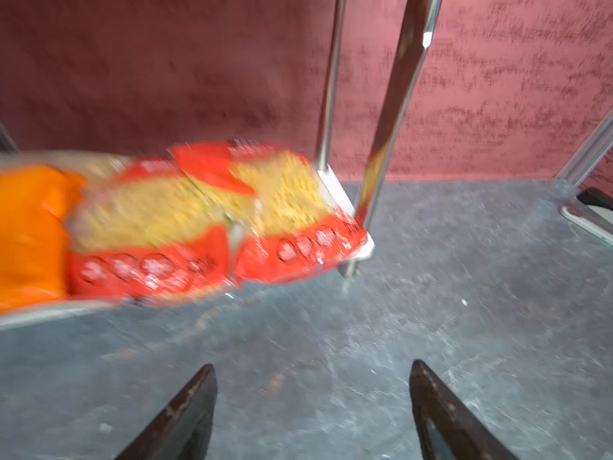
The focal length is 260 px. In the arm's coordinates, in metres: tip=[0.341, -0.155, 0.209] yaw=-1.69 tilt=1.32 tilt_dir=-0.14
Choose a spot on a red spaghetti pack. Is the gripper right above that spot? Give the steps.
Red spaghetti pack: at (301, 235)
Going straight down, the gripper lands: below the image
Error right in the image ~ -0.002 m
Error up in the image ~ 0.154 m
Image right, in the arm's axes = (cos(yaw), sin(yaw)) = (cos(-1.69), sin(-1.69)) = (-0.119, -0.993)
Image up, in the arm's axes = (-sin(yaw), cos(yaw)) = (0.993, -0.119)
Move = error right * image right + error up * image up = -0.002 * (-0.119, -0.993) + 0.154 * (0.993, -0.119) = (0.153, -0.016) m
Goal = tip + move = (0.341, -0.155) + (0.153, -0.016) = (0.494, -0.171) m
Length of the move = sqrt(0.153**2 + (-0.016)**2) = 0.154 m
Lined up (within 0.02 m)? 0.154 >= 0.02, so no
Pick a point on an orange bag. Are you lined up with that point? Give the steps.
Orange bag: at (7, 208)
Going straight down, the gripper lands: below the image
Error right in the image ~ -0.280 m
Error up in the image ~ 0.162 m
Image right, in the arm's axes = (cos(yaw), sin(yaw)) = (cos(-1.69), sin(-1.69)) = (-0.119, -0.993)
Image up, in the arm's axes = (-sin(yaw), cos(yaw)) = (0.993, -0.119)
Move = error right * image right + error up * image up = -0.280 * (-0.119, -0.993) + 0.162 * (0.993, -0.119) = (0.194, 0.259) m
Goal = tip + move = (0.341, -0.155) + (0.194, 0.259) = (0.535, 0.104) m
Length of the move = sqrt(0.194**2 + 0.259**2) = 0.324 m
Lined up (within 0.02 m)? 0.324 >= 0.02, so no
